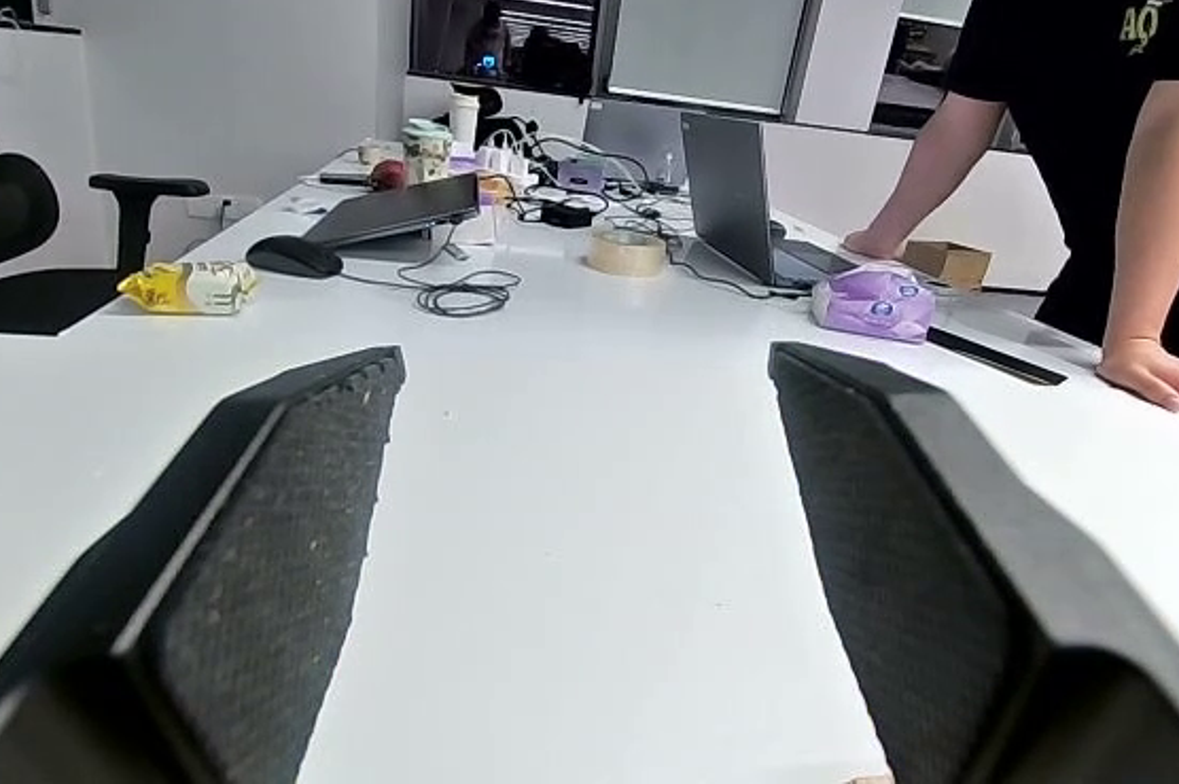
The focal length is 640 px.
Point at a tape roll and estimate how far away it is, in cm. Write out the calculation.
Position in the image: (622, 253)
Edge pixels: (590, 253), (666, 253)
Apparent size = 666 - 590 = 76 px
Physical size ~ 10.8 cm
Depth = focal length * physical size / apparent size = 640 * 10.8 / 76 = 90.9 cm
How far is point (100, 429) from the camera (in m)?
0.397
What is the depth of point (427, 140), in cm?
106.2
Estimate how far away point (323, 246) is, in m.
0.747
